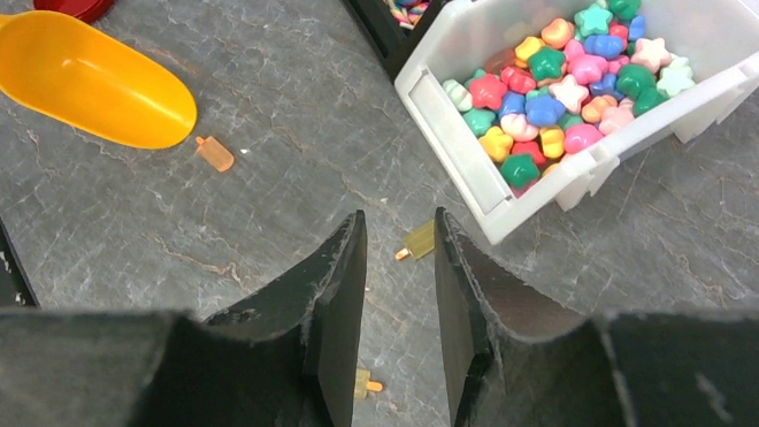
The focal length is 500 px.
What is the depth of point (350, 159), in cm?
33.3
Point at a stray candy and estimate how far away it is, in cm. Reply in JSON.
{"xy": [219, 158], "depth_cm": 33.8}
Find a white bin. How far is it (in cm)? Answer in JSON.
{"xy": [720, 29], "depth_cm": 28.0}
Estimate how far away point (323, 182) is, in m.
0.328
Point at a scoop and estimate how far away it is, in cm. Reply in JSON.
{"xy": [63, 69], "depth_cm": 30.1}
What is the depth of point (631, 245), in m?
0.291
